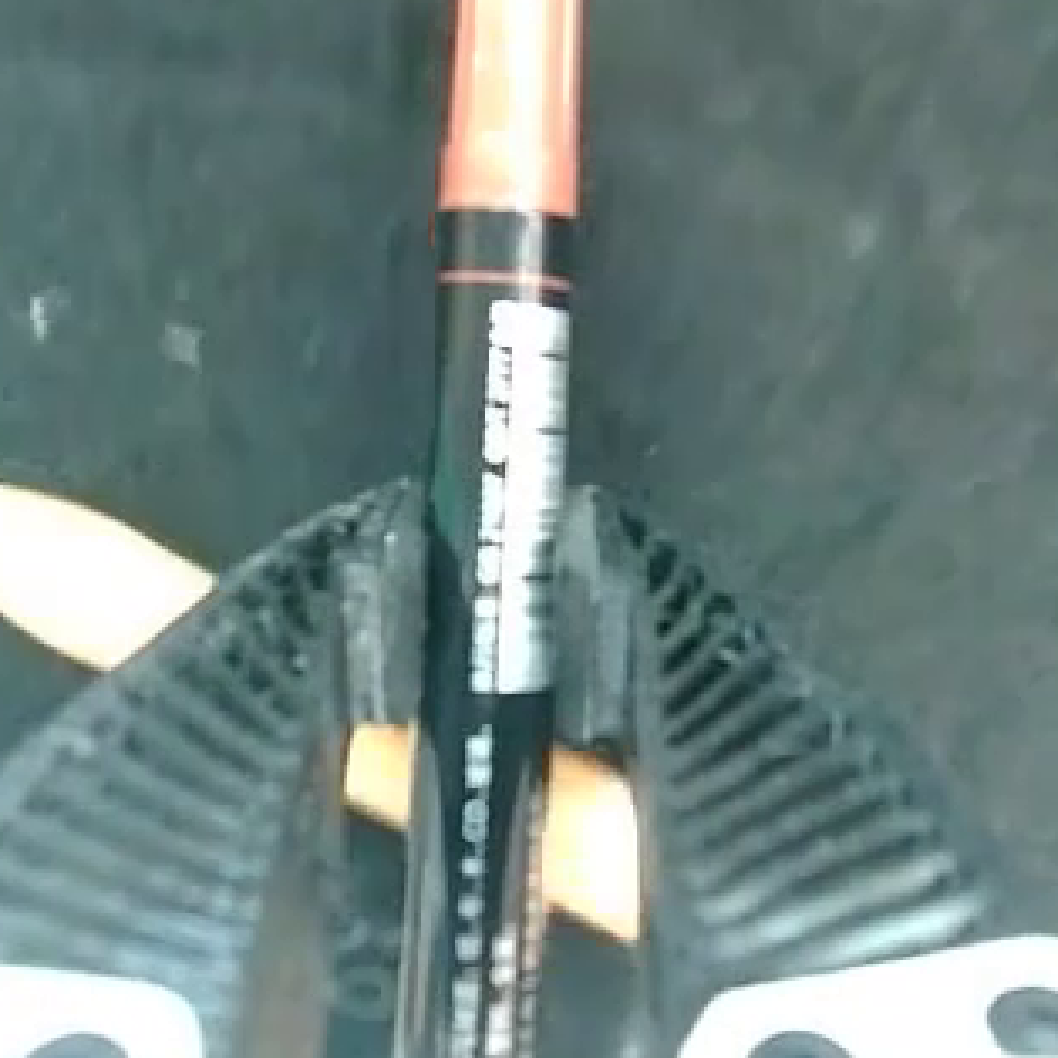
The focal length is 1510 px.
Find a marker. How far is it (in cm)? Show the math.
Pixel: (510, 176)
Endpoints: (424, 501), (559, 508)
Size in the image = √((559 − 424)² + (508 − 501)²) = 135 px
Actual size ≈ 1.2 cm
Distance = focal length × actual size ÷ size in the image = 1510 × 1.2 ÷ 135 = 13.4 cm
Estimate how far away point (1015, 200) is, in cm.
15.0
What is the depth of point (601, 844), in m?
0.144
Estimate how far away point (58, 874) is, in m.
0.091
